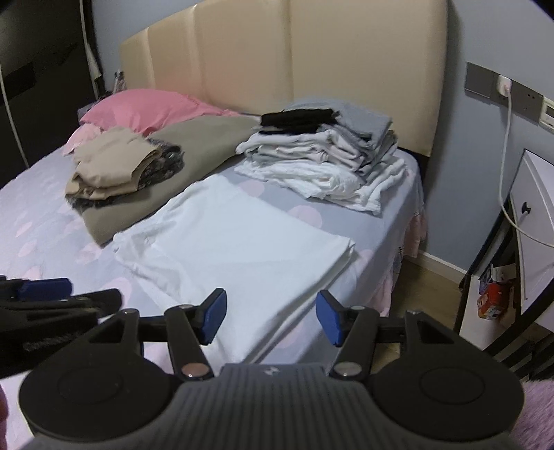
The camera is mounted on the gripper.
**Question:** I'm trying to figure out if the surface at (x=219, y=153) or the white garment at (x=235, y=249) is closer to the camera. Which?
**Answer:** the white garment at (x=235, y=249)

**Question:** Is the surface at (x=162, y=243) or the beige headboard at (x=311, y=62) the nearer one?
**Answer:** the surface at (x=162, y=243)

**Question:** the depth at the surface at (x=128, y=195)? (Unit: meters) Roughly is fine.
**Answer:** 0.45 m

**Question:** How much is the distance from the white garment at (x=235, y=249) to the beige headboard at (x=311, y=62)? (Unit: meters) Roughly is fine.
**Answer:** 0.62 m

